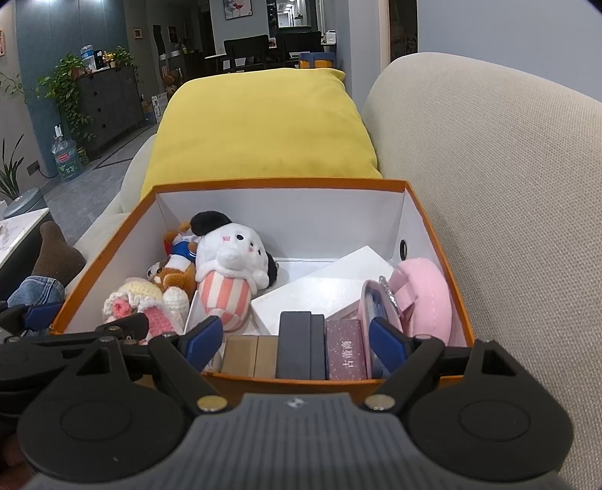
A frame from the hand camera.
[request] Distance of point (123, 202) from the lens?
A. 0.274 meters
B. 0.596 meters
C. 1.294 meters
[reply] B
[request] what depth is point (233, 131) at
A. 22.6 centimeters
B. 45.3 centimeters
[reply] B
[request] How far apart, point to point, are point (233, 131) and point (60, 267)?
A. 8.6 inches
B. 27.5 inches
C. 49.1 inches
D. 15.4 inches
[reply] D
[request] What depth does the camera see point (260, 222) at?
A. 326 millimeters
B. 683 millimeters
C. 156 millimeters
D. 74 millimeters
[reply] A
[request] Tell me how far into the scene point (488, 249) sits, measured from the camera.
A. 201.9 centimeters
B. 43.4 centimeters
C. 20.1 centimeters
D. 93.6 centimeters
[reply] C
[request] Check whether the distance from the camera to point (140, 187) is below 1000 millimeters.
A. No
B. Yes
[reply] B
